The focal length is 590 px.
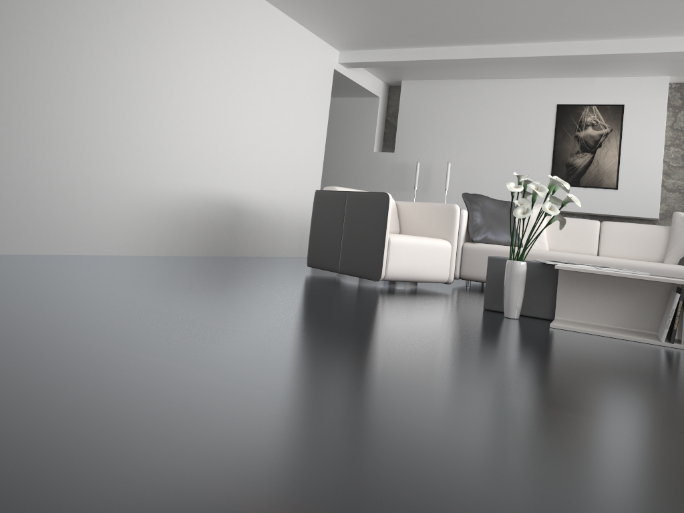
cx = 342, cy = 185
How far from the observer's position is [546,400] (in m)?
1.54

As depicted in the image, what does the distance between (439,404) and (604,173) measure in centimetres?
621

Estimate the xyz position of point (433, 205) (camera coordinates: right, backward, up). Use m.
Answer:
(0.72, -4.63, -0.15)

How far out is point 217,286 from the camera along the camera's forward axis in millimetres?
3166

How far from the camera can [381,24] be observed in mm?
6048

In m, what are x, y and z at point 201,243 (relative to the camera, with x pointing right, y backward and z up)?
(-1.23, -5.14, -0.50)

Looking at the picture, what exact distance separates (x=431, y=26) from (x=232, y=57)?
2.05 metres

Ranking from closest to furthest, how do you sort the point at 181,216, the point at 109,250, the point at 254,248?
the point at 109,250 → the point at 181,216 → the point at 254,248

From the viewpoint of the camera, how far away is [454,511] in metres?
0.85

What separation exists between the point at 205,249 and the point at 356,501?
4.51 m

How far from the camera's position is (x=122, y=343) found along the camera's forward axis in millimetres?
1650

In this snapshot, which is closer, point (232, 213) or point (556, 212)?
point (556, 212)

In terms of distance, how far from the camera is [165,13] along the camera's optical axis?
4586 mm

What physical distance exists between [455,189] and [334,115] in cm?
215

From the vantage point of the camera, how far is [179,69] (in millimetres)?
4760

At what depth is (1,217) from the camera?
139 inches

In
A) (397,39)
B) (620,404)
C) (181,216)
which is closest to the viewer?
(620,404)

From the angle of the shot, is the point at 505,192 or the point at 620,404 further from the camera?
the point at 505,192

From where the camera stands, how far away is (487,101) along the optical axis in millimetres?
7605

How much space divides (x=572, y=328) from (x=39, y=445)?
2613 millimetres

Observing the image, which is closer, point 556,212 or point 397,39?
point 556,212

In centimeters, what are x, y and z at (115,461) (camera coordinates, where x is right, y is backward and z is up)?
(-34, -89, -42)

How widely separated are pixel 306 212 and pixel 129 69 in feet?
9.58
